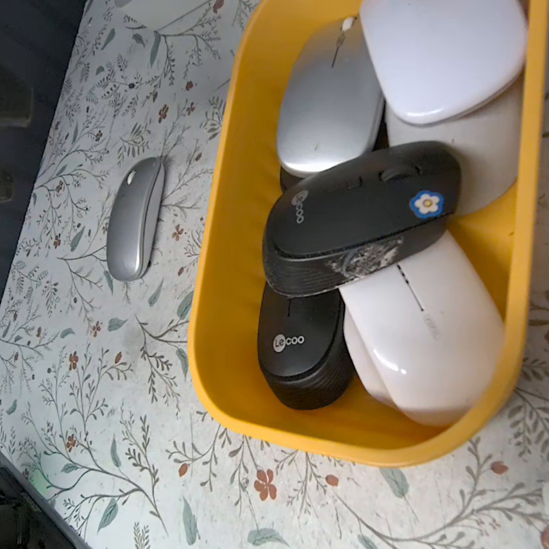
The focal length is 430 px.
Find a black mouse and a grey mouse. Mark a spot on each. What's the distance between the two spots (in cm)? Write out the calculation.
Black mouse: at (362, 215), depth ≈ 18.1 cm
Grey mouse: at (135, 206), depth ≈ 38.5 cm
Difference across the image ≈ 18.0 cm
Depth difference = 38.5 − 18.1 = 20.4 cm
Straight-line distance = √(difference across the image² + depth difference²) = √(18.0² + 20.4²) = 27.2 cm
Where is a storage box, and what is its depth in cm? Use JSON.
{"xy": [499, 247], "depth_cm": 20.9}
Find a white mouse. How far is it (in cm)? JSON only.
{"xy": [426, 319], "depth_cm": 18.1}
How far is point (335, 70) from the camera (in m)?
0.230
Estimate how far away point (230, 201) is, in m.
0.246
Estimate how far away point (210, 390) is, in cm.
21.6
